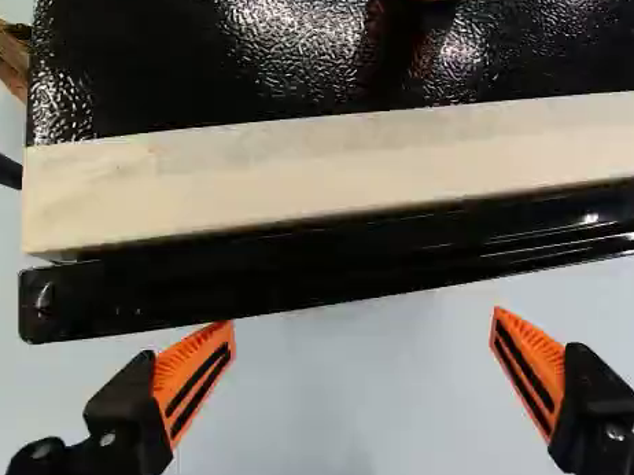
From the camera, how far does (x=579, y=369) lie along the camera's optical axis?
10.9 cm

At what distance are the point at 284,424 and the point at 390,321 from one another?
38.0cm

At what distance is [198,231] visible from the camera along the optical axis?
0.16 m

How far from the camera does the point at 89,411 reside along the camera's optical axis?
11.3 centimetres

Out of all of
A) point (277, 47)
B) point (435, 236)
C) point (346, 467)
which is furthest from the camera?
point (346, 467)

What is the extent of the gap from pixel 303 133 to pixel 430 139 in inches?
2.51

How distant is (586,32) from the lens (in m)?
0.18

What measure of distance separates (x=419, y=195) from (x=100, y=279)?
0.15 m

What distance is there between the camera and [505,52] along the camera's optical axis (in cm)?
17.6

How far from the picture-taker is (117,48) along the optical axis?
18.3 centimetres

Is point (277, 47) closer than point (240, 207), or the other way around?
point (240, 207)

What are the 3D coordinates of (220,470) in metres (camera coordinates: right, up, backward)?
(-0.235, -0.572, -0.824)

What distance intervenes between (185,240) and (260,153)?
0.05 m

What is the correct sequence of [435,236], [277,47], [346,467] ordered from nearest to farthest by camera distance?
[435,236]
[277,47]
[346,467]

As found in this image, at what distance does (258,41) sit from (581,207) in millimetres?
192

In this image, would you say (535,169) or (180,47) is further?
(180,47)

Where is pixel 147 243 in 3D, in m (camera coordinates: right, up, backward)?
(-0.076, -0.003, -0.159)

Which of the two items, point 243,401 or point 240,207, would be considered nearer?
point 240,207

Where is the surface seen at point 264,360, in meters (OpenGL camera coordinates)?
(-0.135, -0.322, -0.876)

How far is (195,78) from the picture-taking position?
0.584ft

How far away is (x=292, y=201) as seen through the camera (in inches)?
6.19

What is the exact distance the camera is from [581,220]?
155 millimetres

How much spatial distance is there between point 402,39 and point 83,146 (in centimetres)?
17.1
